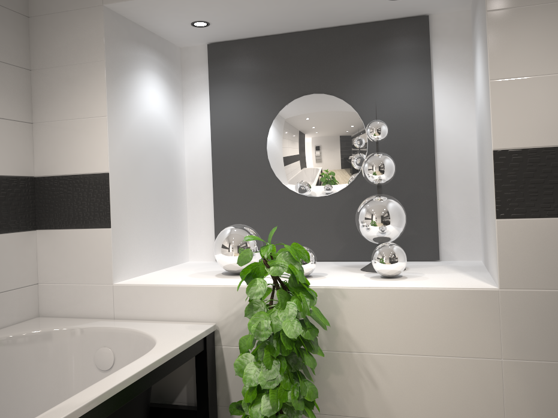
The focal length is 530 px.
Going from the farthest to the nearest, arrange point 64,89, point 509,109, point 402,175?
point 402,175 > point 64,89 > point 509,109

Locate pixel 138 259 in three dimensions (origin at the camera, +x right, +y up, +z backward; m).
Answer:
(-0.76, -0.27, -2.88)

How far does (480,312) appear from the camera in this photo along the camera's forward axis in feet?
7.12

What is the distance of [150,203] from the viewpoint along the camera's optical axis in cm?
301

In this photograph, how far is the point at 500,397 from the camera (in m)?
2.16

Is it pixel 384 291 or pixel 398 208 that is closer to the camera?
pixel 384 291

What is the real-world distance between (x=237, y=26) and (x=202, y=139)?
754mm

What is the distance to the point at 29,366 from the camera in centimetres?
245

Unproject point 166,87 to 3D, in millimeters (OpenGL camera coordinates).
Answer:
(-691, 748, -3228)

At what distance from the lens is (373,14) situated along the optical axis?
293 centimetres

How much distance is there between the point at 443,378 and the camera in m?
2.22

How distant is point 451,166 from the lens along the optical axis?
298cm

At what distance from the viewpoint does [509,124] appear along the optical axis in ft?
6.92

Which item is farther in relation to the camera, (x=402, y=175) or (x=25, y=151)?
(x=402, y=175)

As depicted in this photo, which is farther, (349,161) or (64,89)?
(349,161)

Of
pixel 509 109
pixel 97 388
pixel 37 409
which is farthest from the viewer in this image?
pixel 37 409

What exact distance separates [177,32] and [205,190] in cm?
98

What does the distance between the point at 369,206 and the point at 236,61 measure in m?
1.31

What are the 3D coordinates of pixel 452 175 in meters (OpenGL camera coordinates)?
(0.98, 0.19, -2.98)

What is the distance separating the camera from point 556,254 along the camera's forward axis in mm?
2082

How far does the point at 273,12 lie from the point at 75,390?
7.02ft

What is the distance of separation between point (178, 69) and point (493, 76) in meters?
2.01

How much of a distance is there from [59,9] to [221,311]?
1.75 meters
